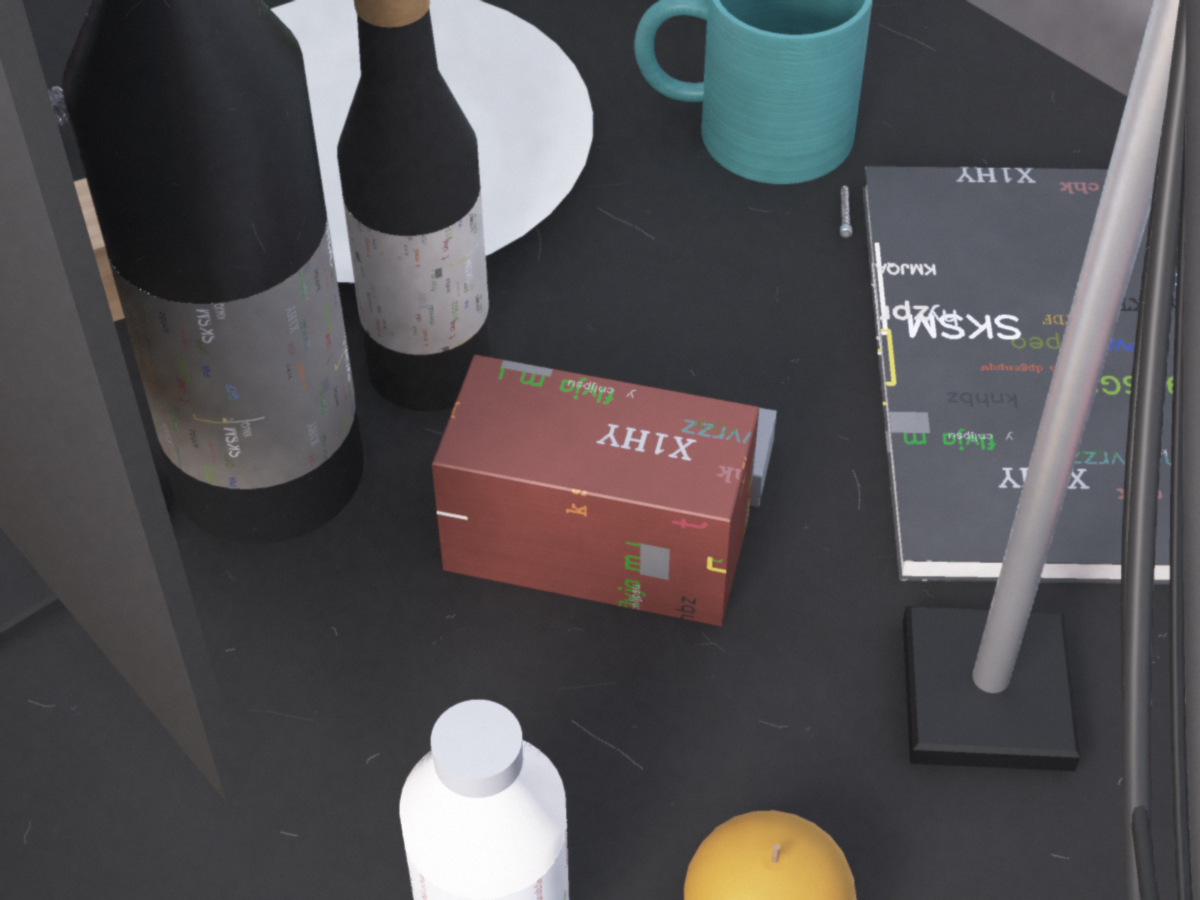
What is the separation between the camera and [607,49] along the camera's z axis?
3.562 ft

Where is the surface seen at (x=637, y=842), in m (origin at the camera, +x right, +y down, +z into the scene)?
(0.015, 0.156, 0.777)

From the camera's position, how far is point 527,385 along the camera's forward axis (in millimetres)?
829

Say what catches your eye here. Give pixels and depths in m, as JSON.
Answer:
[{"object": "box", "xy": [595, 488], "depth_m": 0.794}, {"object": "bottle", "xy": [484, 812], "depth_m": 0.649}]

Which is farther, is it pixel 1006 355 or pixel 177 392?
pixel 1006 355

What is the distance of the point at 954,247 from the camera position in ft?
3.17

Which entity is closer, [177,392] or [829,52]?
[177,392]

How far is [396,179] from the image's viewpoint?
80.9cm

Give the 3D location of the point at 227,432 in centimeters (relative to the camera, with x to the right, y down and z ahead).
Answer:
(-15.4, -0.7, 81.0)

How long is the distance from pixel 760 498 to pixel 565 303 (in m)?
0.15

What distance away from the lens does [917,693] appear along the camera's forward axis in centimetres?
80.3

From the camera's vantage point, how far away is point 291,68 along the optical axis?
71.1cm

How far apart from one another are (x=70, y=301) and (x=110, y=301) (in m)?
0.49

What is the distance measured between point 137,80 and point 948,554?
39.4 cm

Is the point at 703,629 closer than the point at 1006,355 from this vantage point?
Yes

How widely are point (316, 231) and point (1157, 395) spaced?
1.141ft

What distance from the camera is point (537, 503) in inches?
31.72

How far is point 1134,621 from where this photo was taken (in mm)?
558
